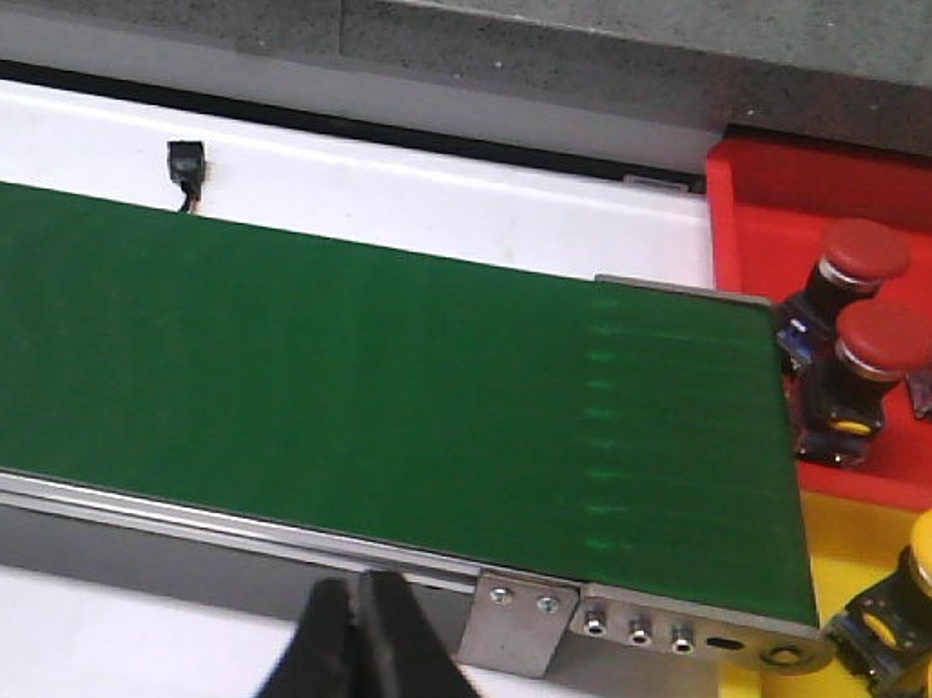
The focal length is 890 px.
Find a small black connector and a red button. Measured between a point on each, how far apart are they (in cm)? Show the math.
Small black connector: pixel (187, 155), depth ~ 52.2 cm
Red button: pixel (869, 251), depth ~ 39.4 cm
Offset in the image plane ~ 33.1 cm
Depth offset = 52.2 - 39.4 = 12.8 cm
Total distance = sqrt(offset in the image plane**2 + depth offset**2) = sqrt(33.1**2 + 12.8**2) = 35.5 cm
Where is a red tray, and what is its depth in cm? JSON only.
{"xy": [776, 187], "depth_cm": 52.0}
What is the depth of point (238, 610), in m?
0.357
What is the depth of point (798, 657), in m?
0.291
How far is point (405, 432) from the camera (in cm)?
33.0
